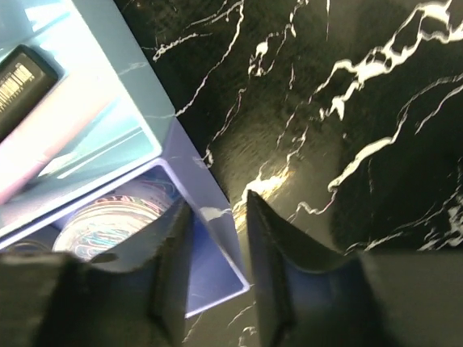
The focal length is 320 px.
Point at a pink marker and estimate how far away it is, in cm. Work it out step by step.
Pixel: (76, 101)
Edges: (23, 121), (55, 154)
Size in pixels = √((55 - 23)² + (154 - 121)²) = 46 px
Real size ≈ 2.4 cm
Depth = focal length · real size / size in pixels = 320 · 2.4 / 46 = 16.7 cm
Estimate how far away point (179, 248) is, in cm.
9.4
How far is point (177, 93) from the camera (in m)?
0.182
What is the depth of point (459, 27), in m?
0.176
